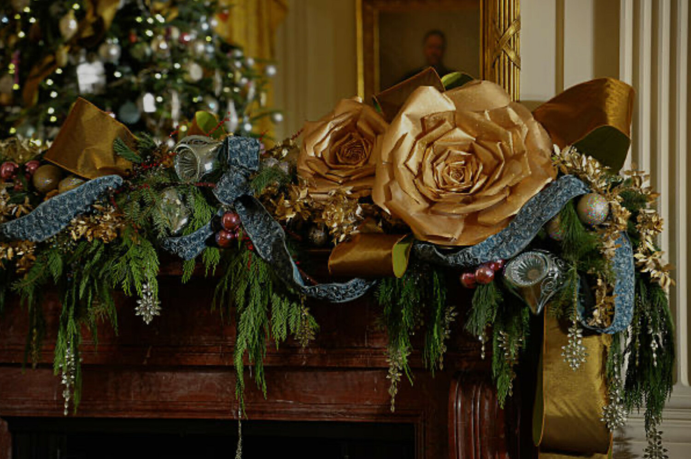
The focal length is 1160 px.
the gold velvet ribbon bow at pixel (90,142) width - 15 centimeters
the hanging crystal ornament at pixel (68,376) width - 3 centimeters
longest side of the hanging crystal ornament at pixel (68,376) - 14 centimeters
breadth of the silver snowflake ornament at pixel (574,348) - 4 centimeters
